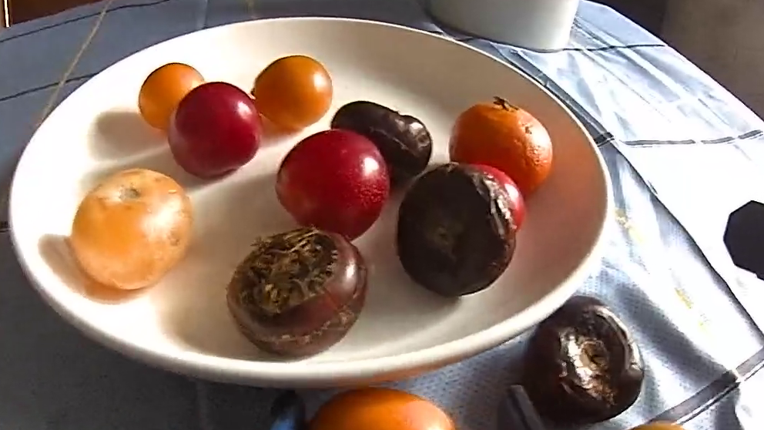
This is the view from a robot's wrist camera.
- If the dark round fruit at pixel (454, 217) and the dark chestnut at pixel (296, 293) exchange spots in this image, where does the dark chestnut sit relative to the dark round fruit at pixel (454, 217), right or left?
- Right.
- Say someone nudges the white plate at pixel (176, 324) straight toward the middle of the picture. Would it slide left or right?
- Right.
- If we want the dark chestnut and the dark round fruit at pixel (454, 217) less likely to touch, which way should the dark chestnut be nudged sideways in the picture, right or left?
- Left.
